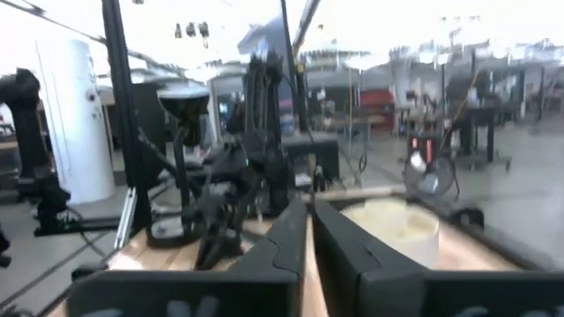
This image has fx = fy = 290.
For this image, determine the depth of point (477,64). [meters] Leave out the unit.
4.144
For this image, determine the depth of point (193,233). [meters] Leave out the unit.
0.647
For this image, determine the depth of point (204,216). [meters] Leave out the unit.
0.544
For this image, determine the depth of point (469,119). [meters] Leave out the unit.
4.229
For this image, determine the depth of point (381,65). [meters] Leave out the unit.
4.357
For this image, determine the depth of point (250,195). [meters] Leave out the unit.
0.562
